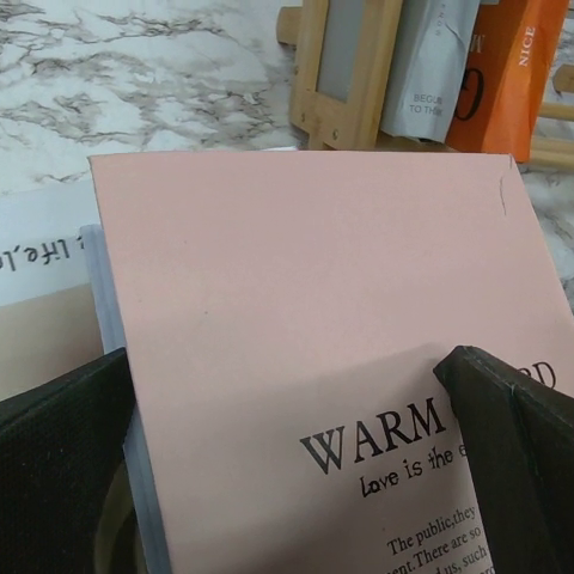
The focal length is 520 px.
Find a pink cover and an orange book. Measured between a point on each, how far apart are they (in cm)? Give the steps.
Pink cover: pixel (316, 266), depth ~ 14.0 cm
Orange book: pixel (517, 30), depth ~ 29.0 cm
Gap in the image plane ~ 18.0 cm
Depth gap = 29.0 - 14.0 = 15.0 cm
Total distance = sqrt(gap in the image plane**2 + depth gap**2) = sqrt(18.0**2 + 15.0**2) = 23.4 cm
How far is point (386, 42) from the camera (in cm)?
30.3
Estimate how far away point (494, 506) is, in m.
0.117
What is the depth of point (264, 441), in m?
0.122
